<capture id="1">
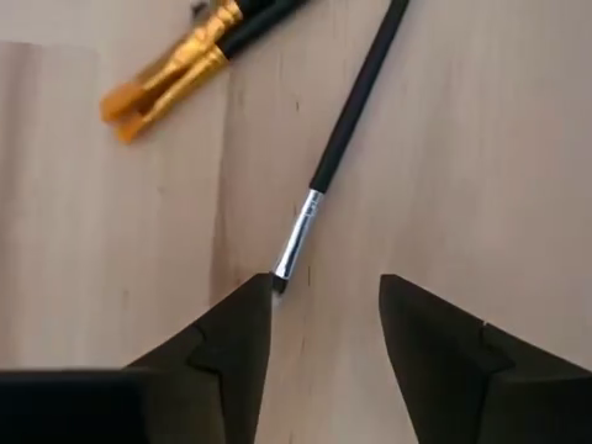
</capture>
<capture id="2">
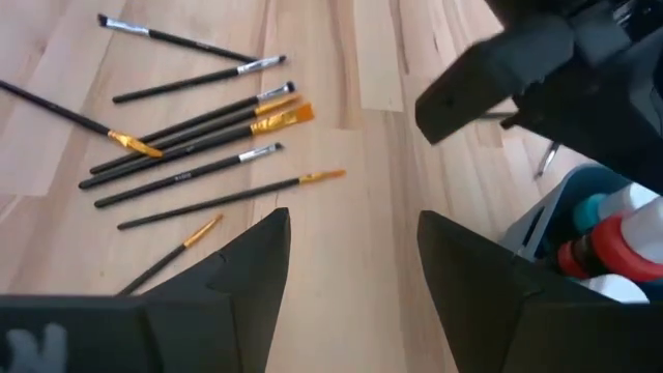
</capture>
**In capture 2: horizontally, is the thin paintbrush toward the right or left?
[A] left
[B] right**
[A]

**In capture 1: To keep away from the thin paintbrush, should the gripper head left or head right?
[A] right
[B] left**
[B]

